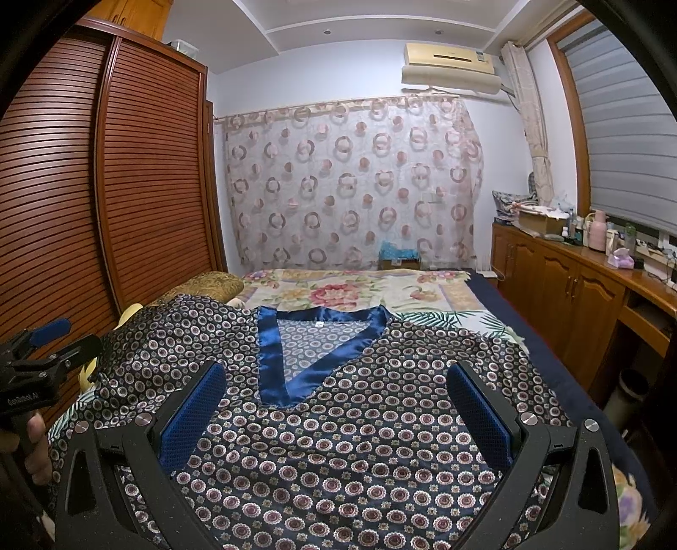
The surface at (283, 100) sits 1.774 m from the camera.
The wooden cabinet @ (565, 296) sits 1.027 m from the camera.
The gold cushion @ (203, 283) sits 0.525 m from the camera.
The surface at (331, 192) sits 2.042 m from the camera.
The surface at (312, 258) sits 2.243 m from the camera.
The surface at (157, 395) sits 0.271 m from the camera.
